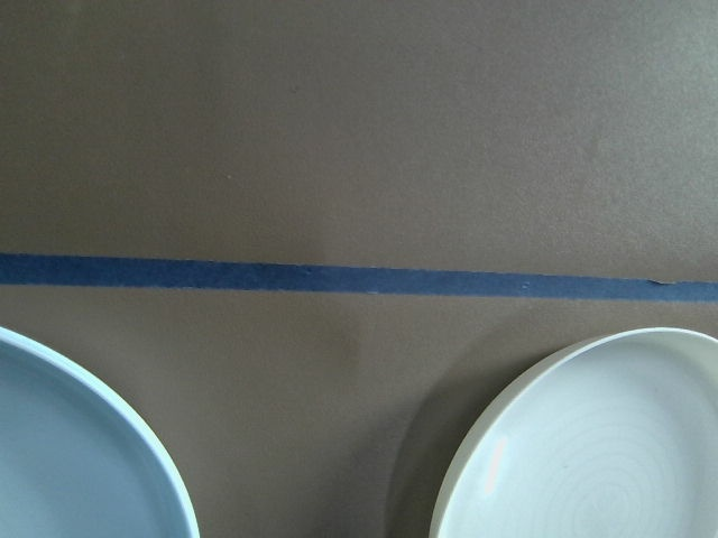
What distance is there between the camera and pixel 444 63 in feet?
0.64

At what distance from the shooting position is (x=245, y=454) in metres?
0.19

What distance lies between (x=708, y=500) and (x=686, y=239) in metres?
0.12

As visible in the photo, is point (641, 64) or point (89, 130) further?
point (641, 64)

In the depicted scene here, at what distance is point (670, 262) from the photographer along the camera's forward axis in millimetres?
235

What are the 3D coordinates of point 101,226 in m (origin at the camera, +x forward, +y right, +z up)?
(0.168, -0.082, 0.017)

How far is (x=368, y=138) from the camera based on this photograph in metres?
0.19

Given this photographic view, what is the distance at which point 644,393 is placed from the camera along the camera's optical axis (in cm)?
23.1

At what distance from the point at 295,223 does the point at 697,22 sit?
0.19 metres

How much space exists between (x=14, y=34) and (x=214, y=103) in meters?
0.06

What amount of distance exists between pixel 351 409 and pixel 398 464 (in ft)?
0.10

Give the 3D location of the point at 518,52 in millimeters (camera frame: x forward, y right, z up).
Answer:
(202, 61, 87)

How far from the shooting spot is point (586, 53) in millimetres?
210

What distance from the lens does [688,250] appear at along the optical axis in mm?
237

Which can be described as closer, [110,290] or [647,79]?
[110,290]

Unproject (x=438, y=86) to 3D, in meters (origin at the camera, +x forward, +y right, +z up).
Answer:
(0.195, 0.029, 0.071)

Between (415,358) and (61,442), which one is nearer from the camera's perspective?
(61,442)

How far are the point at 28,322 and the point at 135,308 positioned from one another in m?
0.03

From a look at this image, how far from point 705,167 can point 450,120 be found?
0.411ft

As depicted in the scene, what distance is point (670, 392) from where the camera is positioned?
23.3cm

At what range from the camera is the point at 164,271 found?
17.5 cm
